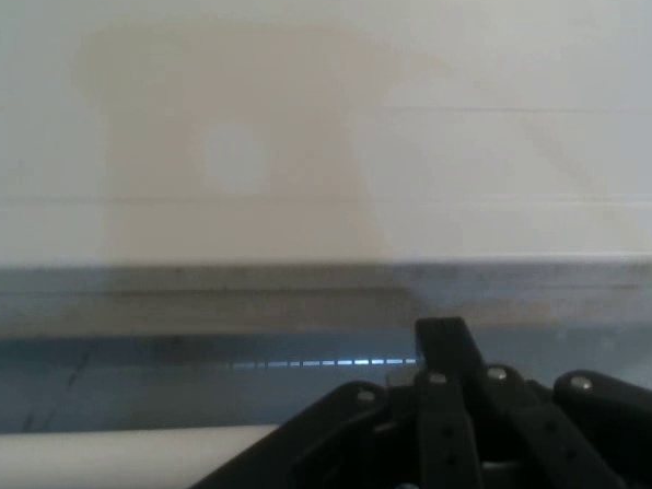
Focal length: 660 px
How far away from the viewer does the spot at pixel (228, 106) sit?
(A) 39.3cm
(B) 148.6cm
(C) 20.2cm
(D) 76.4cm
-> C
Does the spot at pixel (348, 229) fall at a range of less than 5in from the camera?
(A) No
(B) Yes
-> A
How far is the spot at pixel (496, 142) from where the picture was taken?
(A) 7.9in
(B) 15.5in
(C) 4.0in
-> A
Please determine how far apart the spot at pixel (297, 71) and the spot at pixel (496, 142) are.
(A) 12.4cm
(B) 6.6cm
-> B
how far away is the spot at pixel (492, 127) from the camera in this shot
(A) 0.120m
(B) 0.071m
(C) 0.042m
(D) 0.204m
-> D
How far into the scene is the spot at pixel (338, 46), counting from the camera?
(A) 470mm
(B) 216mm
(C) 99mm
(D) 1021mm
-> B
